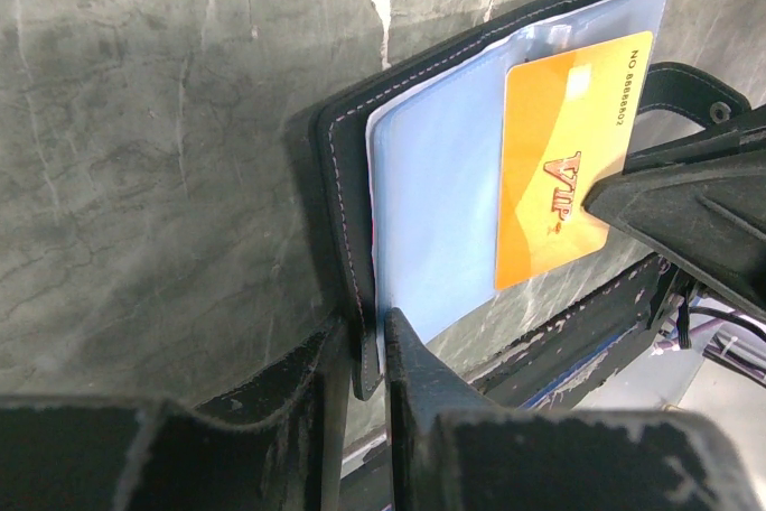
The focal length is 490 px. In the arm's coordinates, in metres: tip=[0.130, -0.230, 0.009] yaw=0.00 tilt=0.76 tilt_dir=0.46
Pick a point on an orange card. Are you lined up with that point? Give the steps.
Orange card: at (573, 91)
Going straight down, the gripper lands at: (366, 314)
Offset right in the picture ≈ 0.072 m
Offset up in the picture ≈ 0.059 m
Picture right, in the arm's axes = (cos(yaw), sin(yaw)) = (cos(0.00), sin(0.00)) = (1.000, 0.000)
Picture up, in the arm's axes = (-sin(yaw), cos(yaw)) = (0.000, 1.000)
Move = offset right × picture right + offset up × picture up = 0.072 × (1.000, 0.000) + 0.059 × (0.000, 1.000) = (0.072, 0.059) m
Target = tip + move = (0.130, -0.230) + (0.072, 0.059) = (0.202, -0.171) m
Length of the move = √(0.072² + 0.059²) = 0.093 m
Lined up (within 0.02 m)? 0.093 ≥ 0.02, so no
